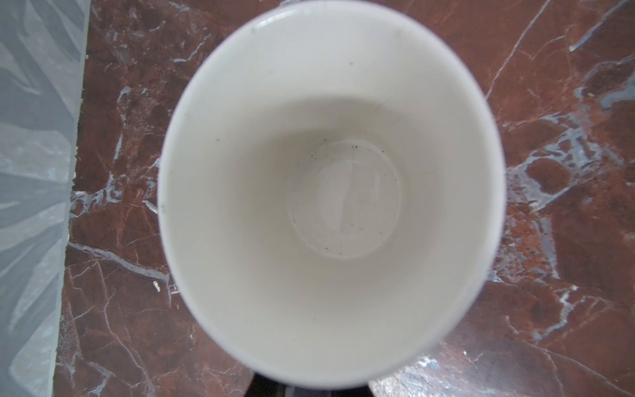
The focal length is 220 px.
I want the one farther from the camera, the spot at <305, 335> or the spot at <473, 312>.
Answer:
The spot at <473, 312>.
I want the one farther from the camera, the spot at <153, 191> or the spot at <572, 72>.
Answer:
The spot at <153, 191>.
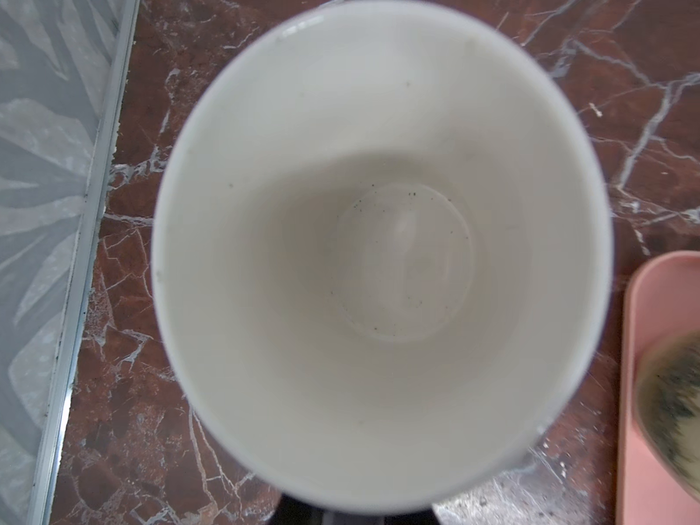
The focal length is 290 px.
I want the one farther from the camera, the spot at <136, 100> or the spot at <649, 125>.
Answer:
The spot at <136, 100>.
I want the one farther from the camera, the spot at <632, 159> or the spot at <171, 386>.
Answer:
The spot at <171, 386>.
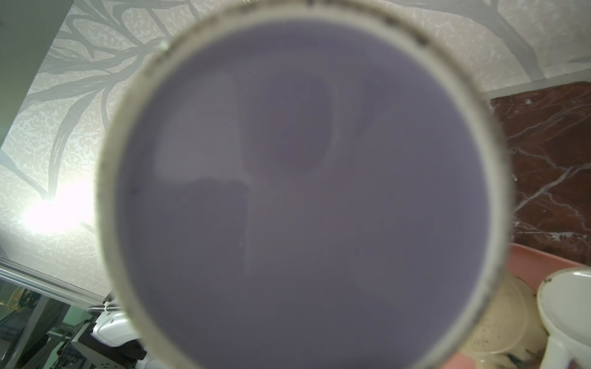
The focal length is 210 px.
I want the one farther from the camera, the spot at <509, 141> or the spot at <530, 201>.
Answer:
The spot at <509, 141>.
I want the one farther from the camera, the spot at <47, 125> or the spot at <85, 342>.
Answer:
The spot at <47, 125>.
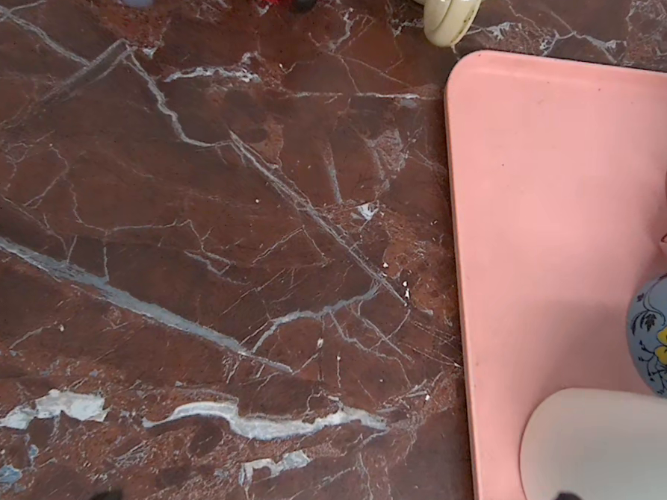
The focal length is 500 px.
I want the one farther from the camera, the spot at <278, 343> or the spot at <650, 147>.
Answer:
The spot at <650, 147>.
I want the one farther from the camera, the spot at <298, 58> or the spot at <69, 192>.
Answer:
The spot at <298, 58>.
